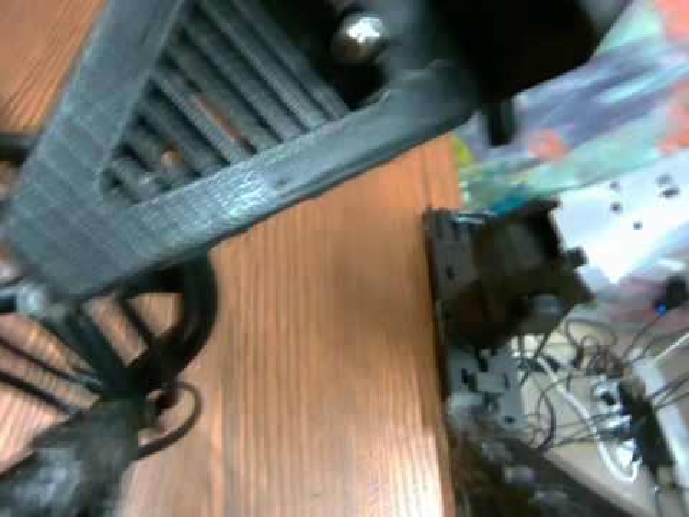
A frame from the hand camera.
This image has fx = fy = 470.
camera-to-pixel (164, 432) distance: 35.7 centimetres
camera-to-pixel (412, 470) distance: 40.0 centimetres
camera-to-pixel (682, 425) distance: 157.3 centimetres
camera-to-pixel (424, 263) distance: 52.8 centimetres
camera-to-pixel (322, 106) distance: 7.9 centimetres
